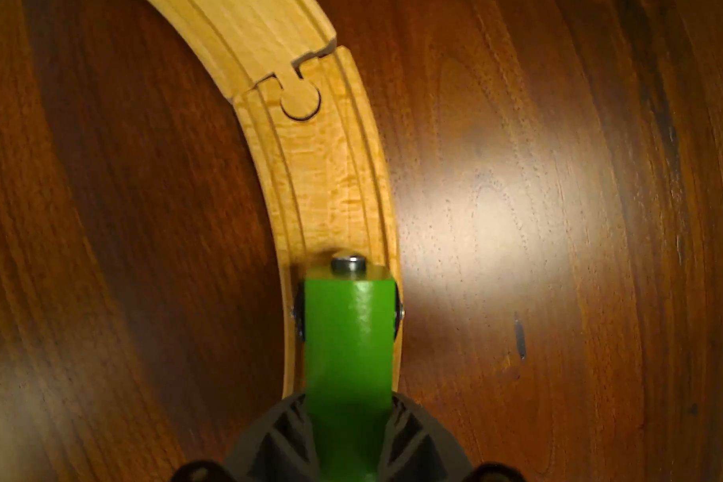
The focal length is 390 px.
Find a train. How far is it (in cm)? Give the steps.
Position in the image: (349, 344)
Edge pixels: (306, 397), (392, 396)
Apparent size = √((392 − 306)² + (397 − 396)²) = 86 px
Actual size ≈ 2.3 cm
Depth = focal length × actual size / apparent size = 390 × 2.3 / 86 = 10.4 cm
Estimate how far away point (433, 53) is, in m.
0.12
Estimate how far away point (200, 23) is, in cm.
11.1
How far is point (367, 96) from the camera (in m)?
0.12
